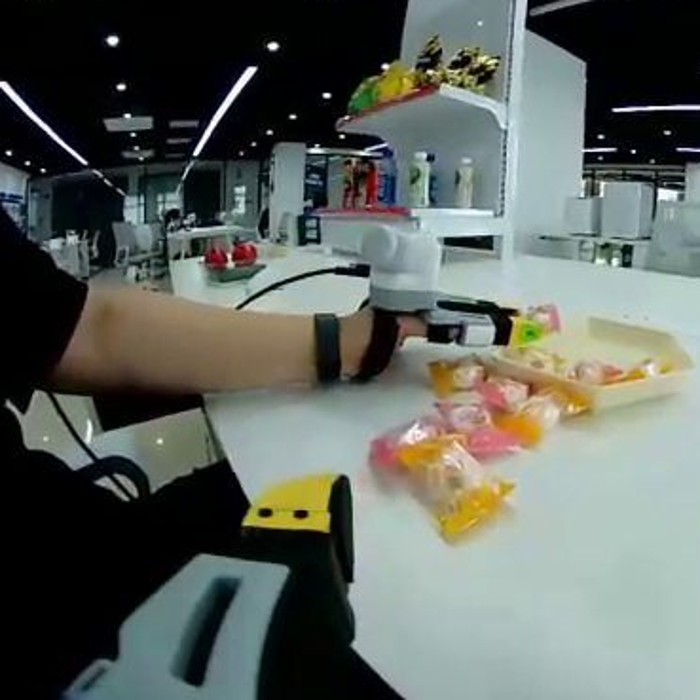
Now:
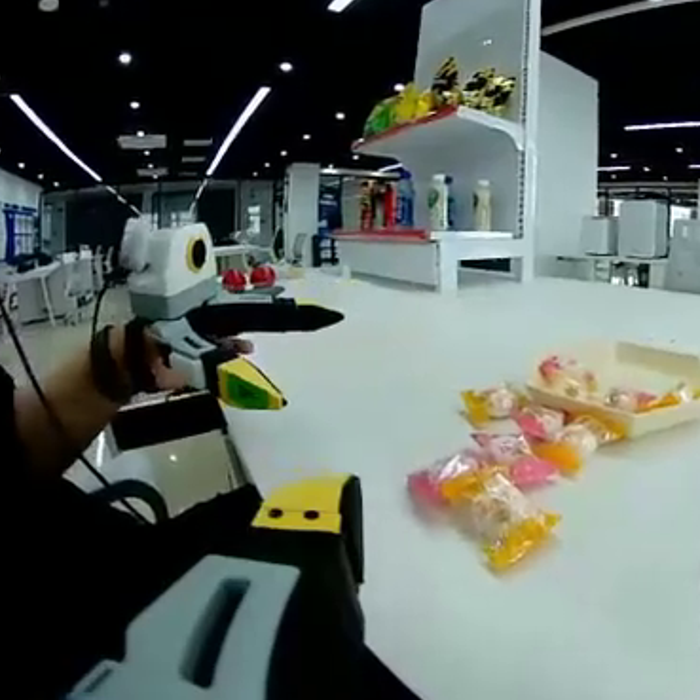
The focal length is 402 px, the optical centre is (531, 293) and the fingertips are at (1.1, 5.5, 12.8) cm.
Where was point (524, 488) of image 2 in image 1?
[481, 456]
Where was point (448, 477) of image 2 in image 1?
[406, 443]
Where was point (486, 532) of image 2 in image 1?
[439, 498]
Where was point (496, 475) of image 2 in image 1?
[452, 442]
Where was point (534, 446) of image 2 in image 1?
[494, 416]
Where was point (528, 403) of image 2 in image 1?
[493, 373]
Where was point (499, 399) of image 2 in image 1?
[466, 371]
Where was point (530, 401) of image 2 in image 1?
[495, 372]
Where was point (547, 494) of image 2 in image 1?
[505, 463]
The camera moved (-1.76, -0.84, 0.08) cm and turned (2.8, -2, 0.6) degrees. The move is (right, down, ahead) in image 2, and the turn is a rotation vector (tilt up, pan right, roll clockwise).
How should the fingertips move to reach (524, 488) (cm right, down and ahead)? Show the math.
Same point in image 1: (481, 456)
Lens distortion: too large to triangulate
Depth by eye ≈ 25.9 cm
Right of the camera ≈ -0.5 cm
Down from the camera ≈ 13.7 cm
Offset = (right, down, depth) − fingertips = (-0.5, 13.7, 25.9) − (1.1, 5.5, 12.8) = (-1.6, 8.2, 13.1) cm
Would closing now pinch that exact spot? no
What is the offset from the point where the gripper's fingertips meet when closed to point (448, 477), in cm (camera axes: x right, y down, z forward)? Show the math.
Same point in image 1: (406, 443)
Lens distortion: too large to triangulate
Depth by eye ≈ 23.3 cm
Right of the camera ≈ -5.3 cm
Down from the camera ≈ 11.7 cm
Offset = (right, down, depth) − fingertips = (-5.3, 11.7, 23.3) − (1.1, 5.5, 12.8) = (-6.4, 6.2, 10.5) cm
Would closing now pinch that exact spot? no
